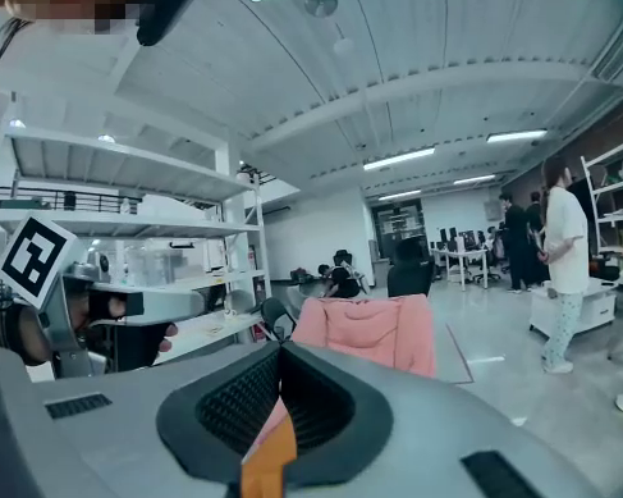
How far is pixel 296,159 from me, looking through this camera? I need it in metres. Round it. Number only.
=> 3.4
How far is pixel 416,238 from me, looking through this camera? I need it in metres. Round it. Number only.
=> 1.1
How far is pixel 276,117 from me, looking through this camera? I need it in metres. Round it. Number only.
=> 2.2
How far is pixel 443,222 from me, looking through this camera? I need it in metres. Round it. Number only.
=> 4.9
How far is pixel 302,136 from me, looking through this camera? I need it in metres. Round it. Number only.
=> 2.7
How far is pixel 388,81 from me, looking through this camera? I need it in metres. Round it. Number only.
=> 1.8
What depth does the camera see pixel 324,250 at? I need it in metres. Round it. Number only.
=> 5.3
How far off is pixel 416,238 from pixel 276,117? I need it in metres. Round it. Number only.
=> 2.2
